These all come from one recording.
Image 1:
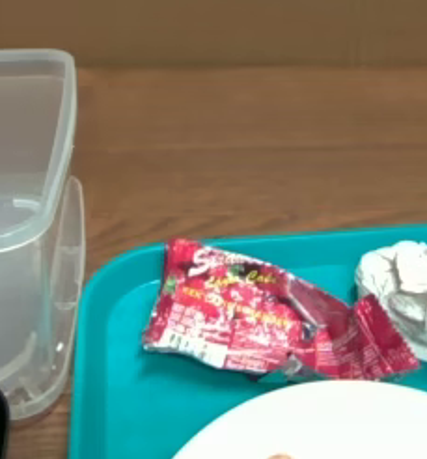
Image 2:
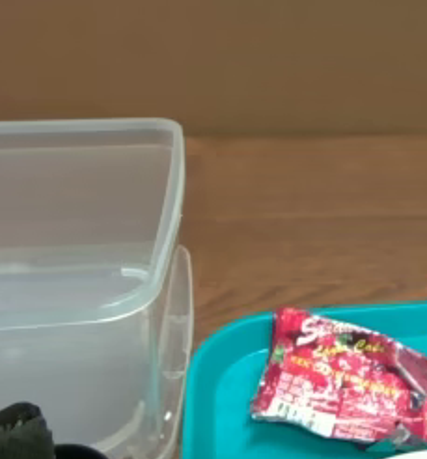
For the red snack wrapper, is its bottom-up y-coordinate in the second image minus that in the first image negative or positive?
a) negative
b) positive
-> a)
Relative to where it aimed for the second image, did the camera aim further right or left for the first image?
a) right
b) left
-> a)
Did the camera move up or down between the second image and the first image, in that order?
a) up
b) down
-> b)
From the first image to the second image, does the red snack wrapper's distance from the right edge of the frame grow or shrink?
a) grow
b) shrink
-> b)
